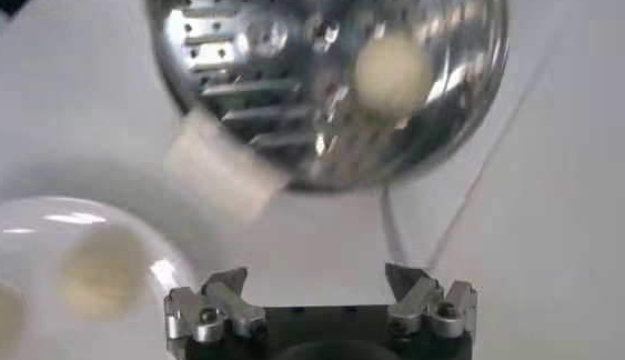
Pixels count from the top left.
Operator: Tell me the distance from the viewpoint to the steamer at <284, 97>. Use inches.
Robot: 12.9 inches.
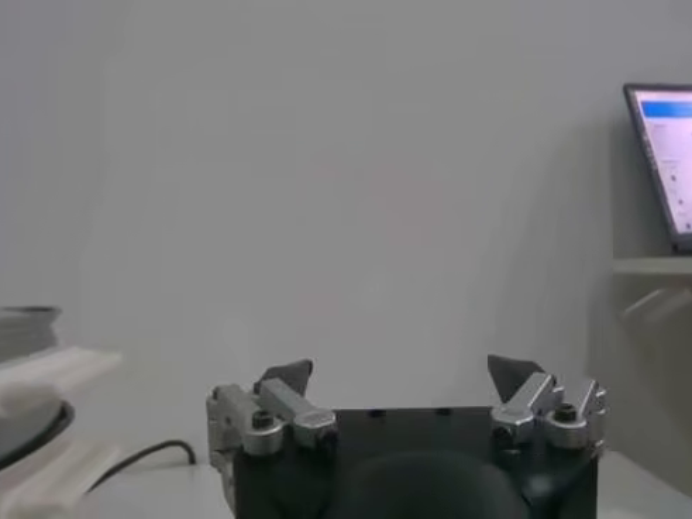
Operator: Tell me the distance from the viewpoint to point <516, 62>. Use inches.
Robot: 25.7 inches.
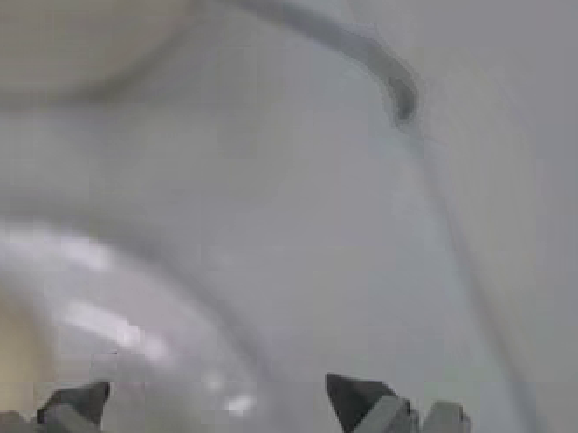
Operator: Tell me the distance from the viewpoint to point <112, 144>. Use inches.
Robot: 15.2 inches.
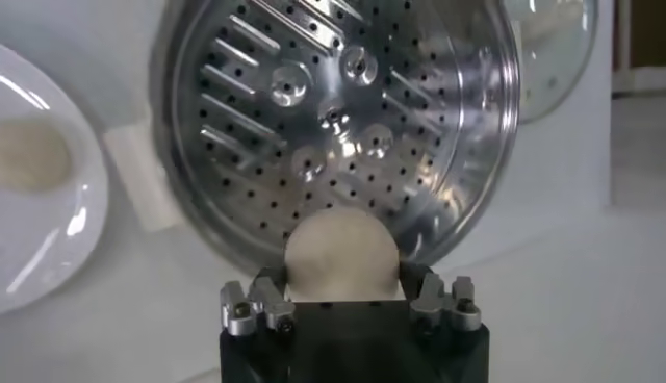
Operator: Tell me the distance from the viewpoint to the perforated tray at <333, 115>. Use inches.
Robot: 12.8 inches.
